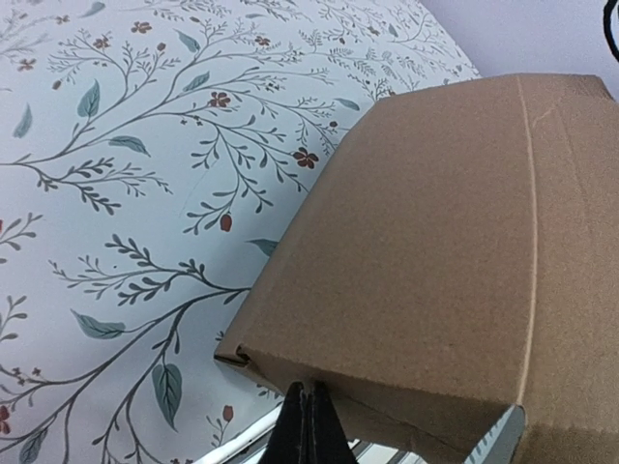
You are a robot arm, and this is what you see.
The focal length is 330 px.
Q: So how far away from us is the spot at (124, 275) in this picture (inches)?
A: approx. 5.8 in
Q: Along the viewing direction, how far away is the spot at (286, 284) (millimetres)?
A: approx. 140 mm
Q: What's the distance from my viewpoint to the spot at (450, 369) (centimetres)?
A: approx. 7.8 cm
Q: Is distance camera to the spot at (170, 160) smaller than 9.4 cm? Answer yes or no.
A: no
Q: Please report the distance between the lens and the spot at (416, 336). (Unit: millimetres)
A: approx. 92 mm
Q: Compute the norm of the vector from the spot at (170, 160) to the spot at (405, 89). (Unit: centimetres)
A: approx. 26.9 cm
